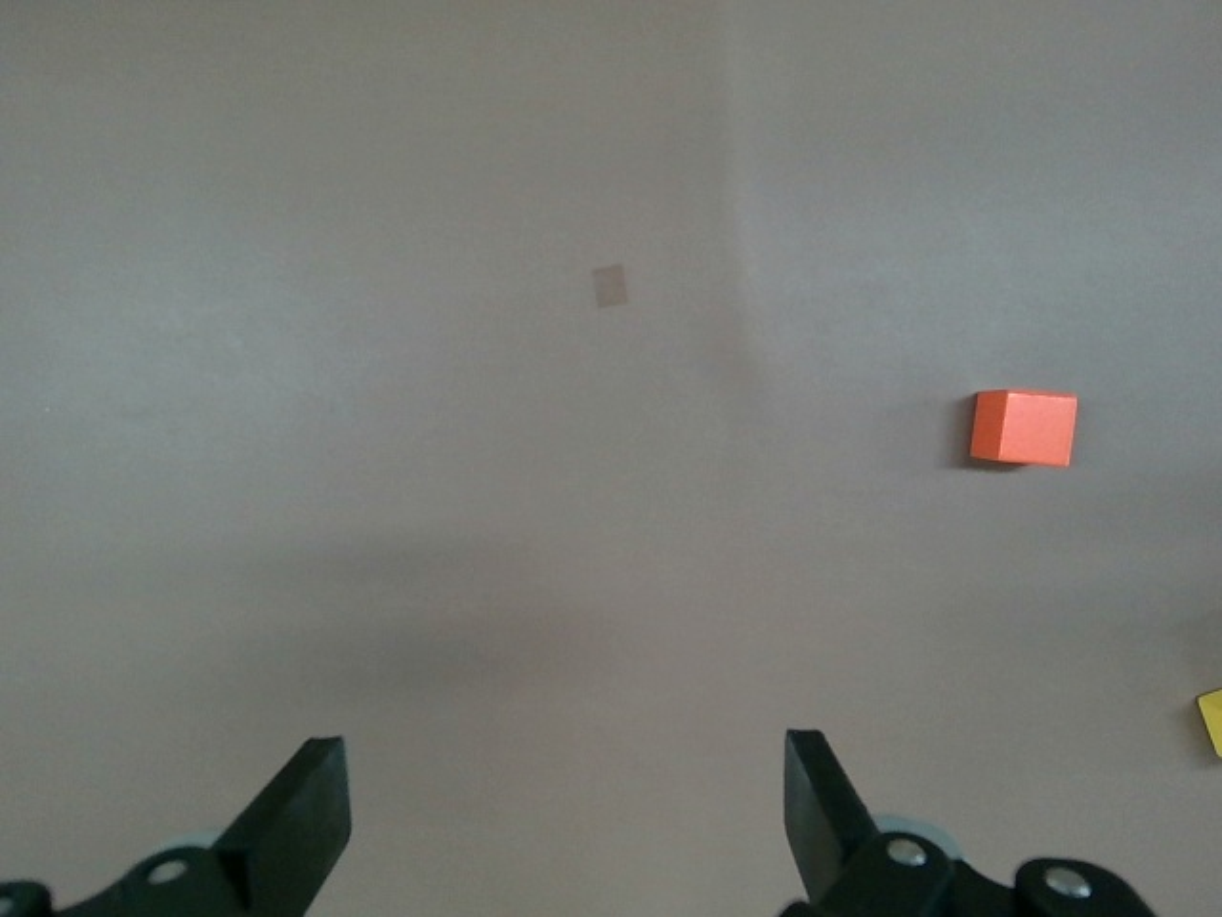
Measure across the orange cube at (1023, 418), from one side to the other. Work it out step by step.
True size: about 5.1 cm
Opposite edges: (1020, 466), (1025, 391)
Apparent size = sqrt((1025 - 1020)^2 + (466 - 391)^2) = 75 px
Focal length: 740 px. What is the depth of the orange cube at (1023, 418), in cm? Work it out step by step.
Distance from the camera = focal length * true size / apparent size = 740 * 5.1 / 75 = 50.3 cm
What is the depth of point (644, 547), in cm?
56.7
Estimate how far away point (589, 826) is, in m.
0.58
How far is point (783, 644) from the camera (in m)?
0.57
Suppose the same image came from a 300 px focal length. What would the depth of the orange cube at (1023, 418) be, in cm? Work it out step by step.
Distance from the camera = focal length * true size / apparent size = 300 * 5.1 / 75 = 20.4 cm
